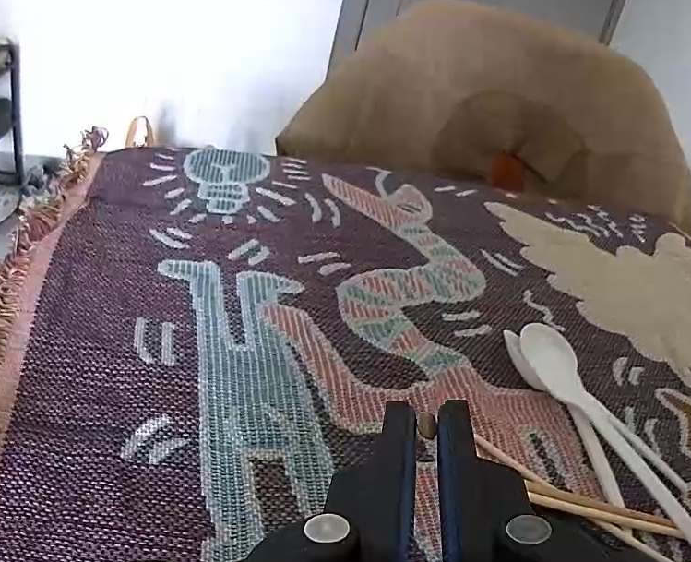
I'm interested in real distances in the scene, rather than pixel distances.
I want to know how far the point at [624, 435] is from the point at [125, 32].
1720 mm

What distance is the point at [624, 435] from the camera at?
306 mm

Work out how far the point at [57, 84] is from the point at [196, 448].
1745 mm

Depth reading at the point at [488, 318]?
394 mm

